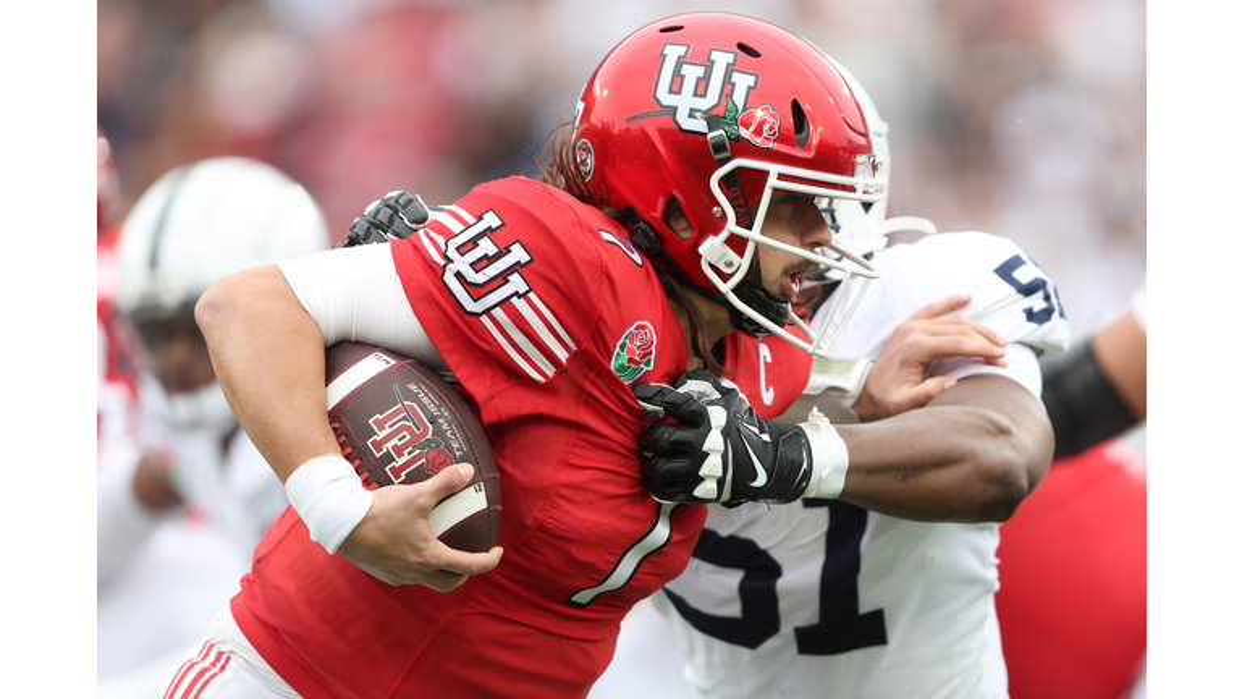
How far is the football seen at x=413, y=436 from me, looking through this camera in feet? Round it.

Approximately 4 ft.

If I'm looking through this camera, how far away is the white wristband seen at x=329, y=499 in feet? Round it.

Approximately 4 ft.

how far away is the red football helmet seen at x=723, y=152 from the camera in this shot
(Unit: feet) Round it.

Approximately 4 ft.

